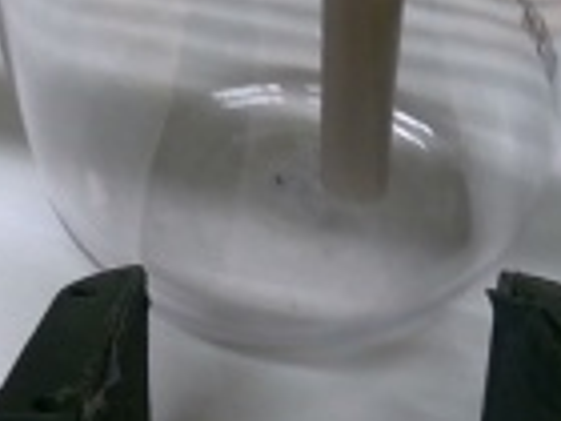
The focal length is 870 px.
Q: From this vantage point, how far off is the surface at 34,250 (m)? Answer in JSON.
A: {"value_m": 0.132}
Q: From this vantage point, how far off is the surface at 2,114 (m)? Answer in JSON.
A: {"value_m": 0.152}
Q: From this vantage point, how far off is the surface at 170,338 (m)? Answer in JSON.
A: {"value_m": 0.118}
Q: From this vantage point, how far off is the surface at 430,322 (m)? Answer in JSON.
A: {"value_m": 0.122}
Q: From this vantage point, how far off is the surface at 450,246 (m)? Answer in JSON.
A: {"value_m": 0.116}
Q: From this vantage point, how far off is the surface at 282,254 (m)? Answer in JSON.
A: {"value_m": 0.112}
